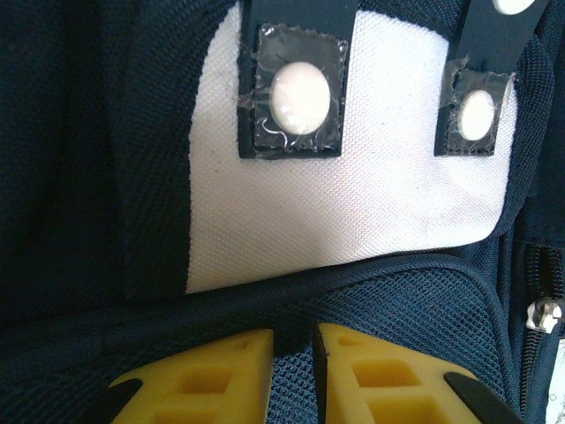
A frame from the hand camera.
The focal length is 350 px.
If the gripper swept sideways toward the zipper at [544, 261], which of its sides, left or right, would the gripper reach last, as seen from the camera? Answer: right
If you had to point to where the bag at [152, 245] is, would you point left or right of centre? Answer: left
